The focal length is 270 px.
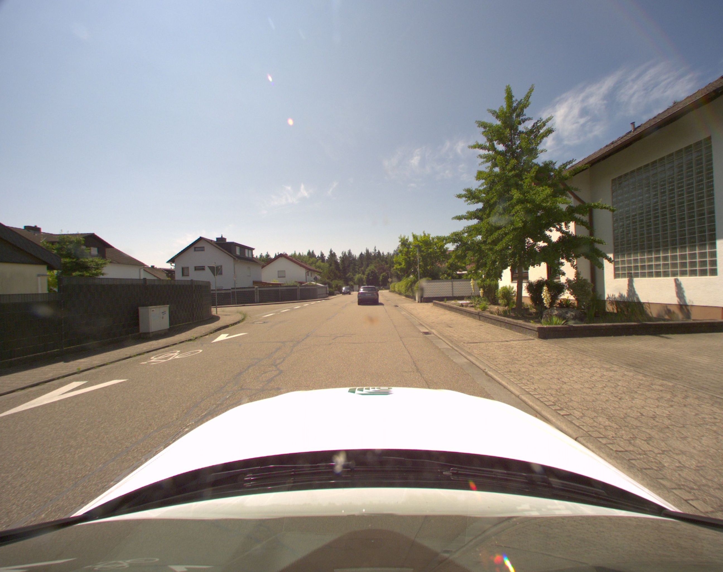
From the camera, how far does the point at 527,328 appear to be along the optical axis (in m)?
7.34

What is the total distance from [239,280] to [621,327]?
126 ft

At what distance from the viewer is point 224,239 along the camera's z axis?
38.2m

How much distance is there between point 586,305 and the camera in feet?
31.1

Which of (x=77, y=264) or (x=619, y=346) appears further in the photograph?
(x=77, y=264)

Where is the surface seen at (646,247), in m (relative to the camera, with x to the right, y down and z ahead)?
(10.12, -1.33, 9.77)

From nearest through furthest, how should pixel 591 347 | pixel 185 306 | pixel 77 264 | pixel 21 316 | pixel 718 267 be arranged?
pixel 591 347 < pixel 21 316 < pixel 718 267 < pixel 185 306 < pixel 77 264

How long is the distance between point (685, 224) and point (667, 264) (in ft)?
4.63

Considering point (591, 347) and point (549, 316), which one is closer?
point (591, 347)

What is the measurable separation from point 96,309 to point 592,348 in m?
12.7

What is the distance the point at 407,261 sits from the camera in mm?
26097

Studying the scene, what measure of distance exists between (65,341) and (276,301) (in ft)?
82.1

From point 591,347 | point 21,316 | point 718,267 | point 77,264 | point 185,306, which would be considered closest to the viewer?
point 591,347

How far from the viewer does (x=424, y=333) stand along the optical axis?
8706mm

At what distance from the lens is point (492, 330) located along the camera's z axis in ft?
27.2

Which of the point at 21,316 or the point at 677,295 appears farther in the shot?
the point at 677,295

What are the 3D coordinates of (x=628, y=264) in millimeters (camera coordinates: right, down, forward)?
(10087, -750, 10412)

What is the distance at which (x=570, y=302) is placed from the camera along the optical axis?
1128 cm

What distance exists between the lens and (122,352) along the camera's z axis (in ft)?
23.4

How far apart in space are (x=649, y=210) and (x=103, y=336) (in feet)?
59.9

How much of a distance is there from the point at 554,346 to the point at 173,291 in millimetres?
12877

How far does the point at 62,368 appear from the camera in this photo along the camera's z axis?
5712 millimetres

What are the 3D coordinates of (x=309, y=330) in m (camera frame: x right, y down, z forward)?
(-1.99, 1.60, 9.49)
